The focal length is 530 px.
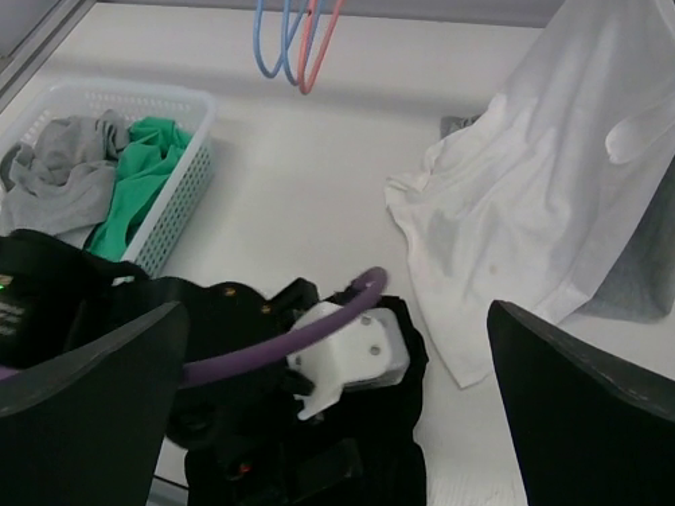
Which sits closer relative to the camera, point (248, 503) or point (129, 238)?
point (248, 503)

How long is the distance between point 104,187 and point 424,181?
34.8 centimetres

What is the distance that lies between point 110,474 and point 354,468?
0.762 ft

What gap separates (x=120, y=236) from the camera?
521 millimetres

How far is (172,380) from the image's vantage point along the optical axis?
13.7 cm

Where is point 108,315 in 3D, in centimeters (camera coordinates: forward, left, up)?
(25.7, 11.2, -3.1)

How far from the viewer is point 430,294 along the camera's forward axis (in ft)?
1.81

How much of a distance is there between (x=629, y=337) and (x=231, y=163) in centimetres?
50.8

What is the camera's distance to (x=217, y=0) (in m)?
0.92

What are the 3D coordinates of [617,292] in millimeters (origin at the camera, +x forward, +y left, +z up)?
(513, -276, -39)

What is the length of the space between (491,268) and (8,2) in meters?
0.95

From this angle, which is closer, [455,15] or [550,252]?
[550,252]

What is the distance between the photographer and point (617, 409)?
0.08m

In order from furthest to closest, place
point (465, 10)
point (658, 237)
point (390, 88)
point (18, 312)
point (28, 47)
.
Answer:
point (28, 47), point (465, 10), point (390, 88), point (658, 237), point (18, 312)

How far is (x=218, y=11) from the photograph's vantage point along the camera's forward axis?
895mm

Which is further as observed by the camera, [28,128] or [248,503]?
[28,128]

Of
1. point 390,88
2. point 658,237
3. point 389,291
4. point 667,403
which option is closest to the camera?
point 667,403

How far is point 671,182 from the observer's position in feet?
1.34

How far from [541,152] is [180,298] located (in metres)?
0.44

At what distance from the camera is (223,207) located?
0.66 meters

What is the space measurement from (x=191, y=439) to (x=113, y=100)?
1.795 ft

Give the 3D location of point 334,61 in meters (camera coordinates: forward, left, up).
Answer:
(0.779, 0.005, 0.286)

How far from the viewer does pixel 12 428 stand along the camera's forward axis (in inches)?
2.85
